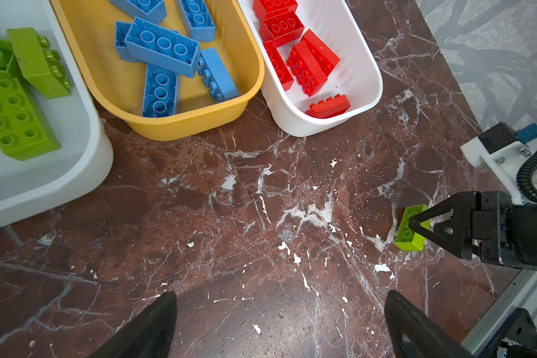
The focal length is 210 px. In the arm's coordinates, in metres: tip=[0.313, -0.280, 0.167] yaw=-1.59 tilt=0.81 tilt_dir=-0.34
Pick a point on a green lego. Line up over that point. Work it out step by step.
Green lego: pixel (38, 141)
Where the gripper would land: (235, 274)
Offset right in the picture ≈ -0.183 m
Offset up in the picture ≈ 0.114 m
Picture right, in the arm's axes = (cos(yaw), sin(yaw)) = (cos(-1.59), sin(-1.59)) = (-0.019, -1.000)
Picture up, in the arm's axes = (-sin(yaw), cos(yaw)) = (1.000, -0.019)
Move = offset right × picture right + offset up × picture up = -0.183 × (-0.019, -1.000) + 0.114 × (1.000, -0.019) = (0.117, 0.181) m
New position = tip + move = (0.313, -0.280) + (0.117, 0.181) = (0.430, -0.099) m
Distance to move = √(0.117² + 0.181²) = 0.216 m
Lined up before the move (within 0.02 m)? 0.216 ≥ 0.02, so no
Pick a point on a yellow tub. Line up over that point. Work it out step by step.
Yellow tub: pixel (115, 78)
Where the gripper would land: (235, 274)
Offset right in the picture ≈ -0.147 m
Offset up in the picture ≈ 0.201 m
Picture right, in the arm's axes = (cos(yaw), sin(yaw)) = (cos(-1.59), sin(-1.59)) = (-0.019, -1.000)
Picture up, in the arm's axes = (-sin(yaw), cos(yaw)) = (1.000, -0.019)
Move = offset right × picture right + offset up × picture up = -0.147 × (-0.019, -1.000) + 0.201 × (1.000, -0.019) = (0.204, 0.143) m
New position = tip + move = (0.313, -0.280) + (0.204, 0.143) = (0.517, -0.137) m
Distance to move = √(0.204² + 0.143²) = 0.249 m
Lined up before the move (within 0.02 m)? 0.249 ≥ 0.02, so no
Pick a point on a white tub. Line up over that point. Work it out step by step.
White tub: pixel (354, 80)
Where the gripper would land: (235, 274)
Offset right in the picture ≈ 0.165 m
Offset up in the picture ≈ 0.260 m
Picture right, in the arm's axes = (cos(yaw), sin(yaw)) = (cos(-1.59), sin(-1.59)) = (-0.019, -1.000)
Picture up, in the arm's axes = (-sin(yaw), cos(yaw)) = (1.000, -0.019)
Move = offset right × picture right + offset up × picture up = 0.165 × (-0.019, -1.000) + 0.260 × (1.000, -0.019) = (0.257, -0.170) m
New position = tip + move = (0.313, -0.280) + (0.257, -0.170) = (0.570, -0.450) m
Distance to move = √(0.257² + (-0.170)²) = 0.308 m
Lined up before the move (within 0.02 m)? 0.308 ≥ 0.02, so no
